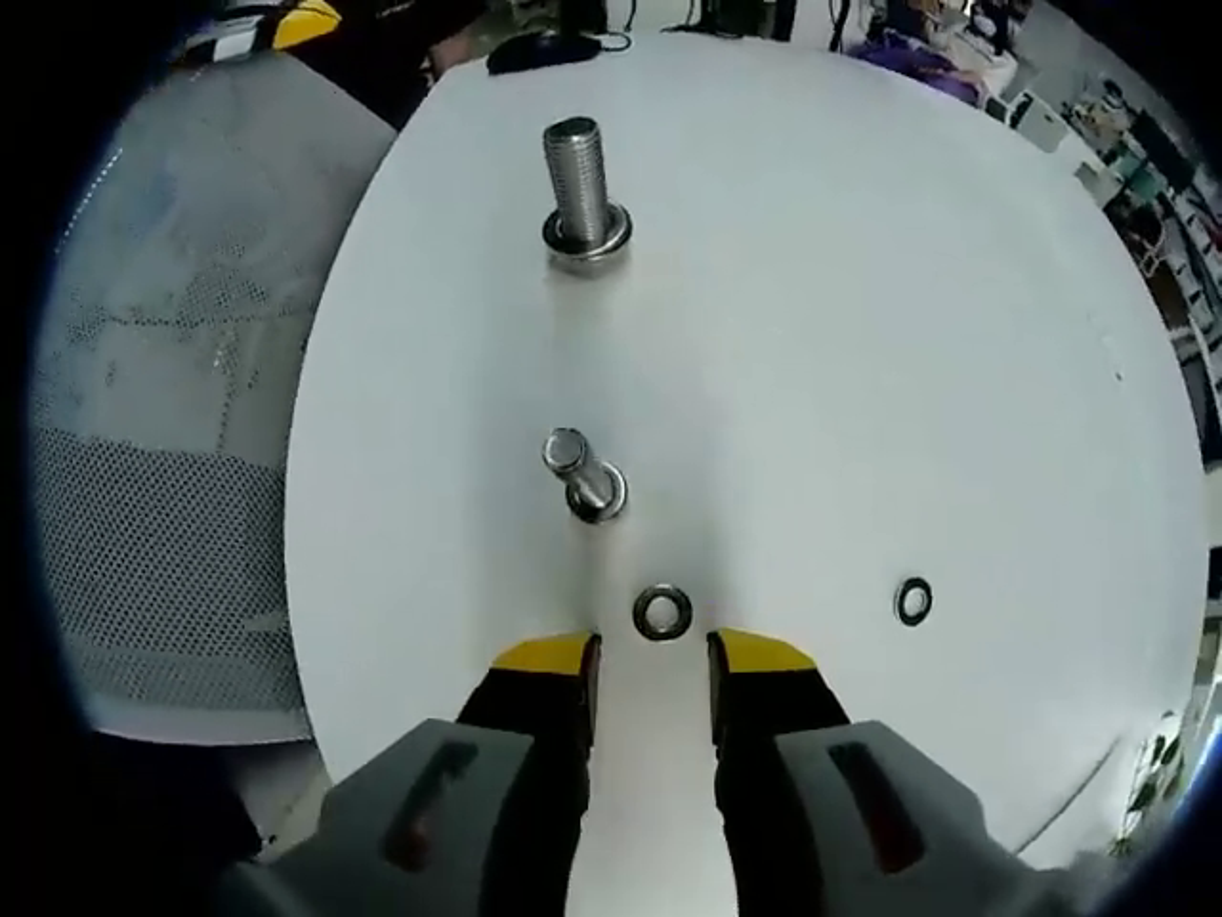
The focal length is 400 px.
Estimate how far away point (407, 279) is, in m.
0.17
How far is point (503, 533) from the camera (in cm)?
13.4
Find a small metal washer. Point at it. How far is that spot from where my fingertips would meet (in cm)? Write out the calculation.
Where the fingertips would meet: pixel (669, 622), depth: about 12.8 cm
Small metal washer: pixel (663, 591), depth: about 12.8 cm
Forward = object depth - fingertip depth = 12.8 - 12.8 = 0.0 cm
Right of the fingertips: about -0.2 cm
Down from the fingertips: about -1.1 cm
Distance = sqrt(forward^2 + right^2 + down^2) = sqrt(0.0^2 + (-0.2)^2 + (-1.1)^2) = 1.1 cm
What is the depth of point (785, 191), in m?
0.17
